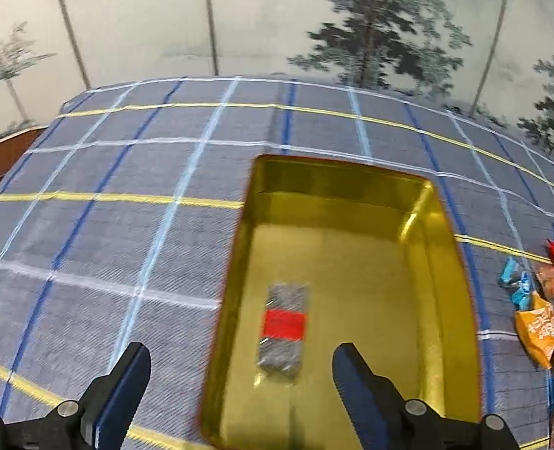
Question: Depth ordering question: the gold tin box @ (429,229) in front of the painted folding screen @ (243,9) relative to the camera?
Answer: yes

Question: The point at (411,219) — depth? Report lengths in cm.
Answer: 29.1 centimeters

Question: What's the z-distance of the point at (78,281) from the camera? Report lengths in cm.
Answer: 22.6 centimeters

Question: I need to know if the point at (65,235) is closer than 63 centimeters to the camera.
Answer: yes

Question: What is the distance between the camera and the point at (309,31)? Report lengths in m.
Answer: 0.798 meters

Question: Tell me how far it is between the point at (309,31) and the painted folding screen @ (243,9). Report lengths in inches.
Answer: 8.3 inches

